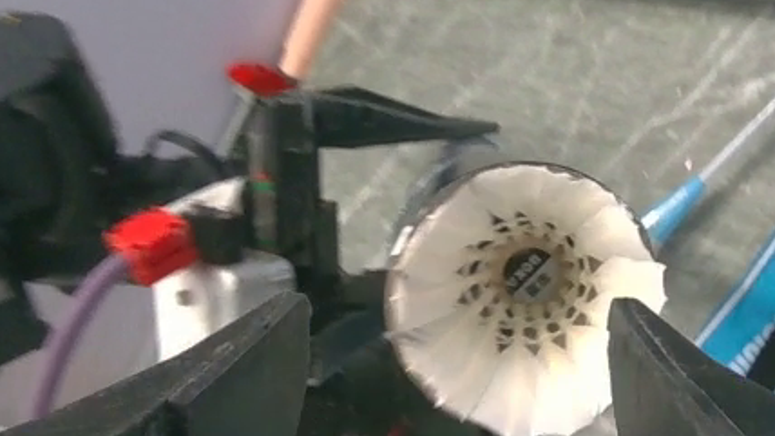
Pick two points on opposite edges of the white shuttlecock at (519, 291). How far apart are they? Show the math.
Physical size ≈ 6.7 cm
Endpoints: (454, 415), (580, 176)
Size in pixels = √((580 − 454)² + (415 − 176)²) = 270 px
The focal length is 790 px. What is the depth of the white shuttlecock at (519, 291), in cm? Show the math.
Distance from the camera = focal length × physical size ÷ size in pixels = 790 × 6.7 ÷ 270 = 19.6 cm
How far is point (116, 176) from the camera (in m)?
0.32
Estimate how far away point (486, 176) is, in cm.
19.2
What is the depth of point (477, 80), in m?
0.61
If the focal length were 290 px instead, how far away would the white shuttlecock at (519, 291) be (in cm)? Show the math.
Distance from the camera = focal length × physical size ÷ size in pixels = 290 × 6.7 ÷ 270 = 7.2 cm
